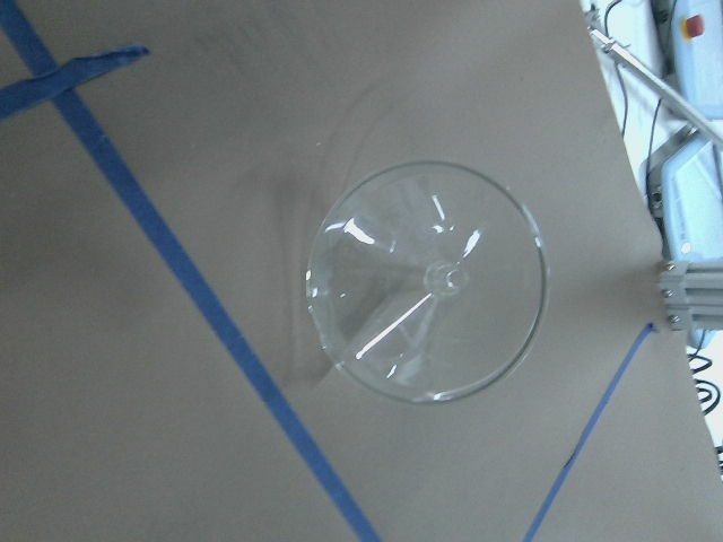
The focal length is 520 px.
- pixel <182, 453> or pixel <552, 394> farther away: pixel <552, 394>
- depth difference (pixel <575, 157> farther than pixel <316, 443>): 162 mm
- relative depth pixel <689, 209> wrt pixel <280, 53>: 508 mm
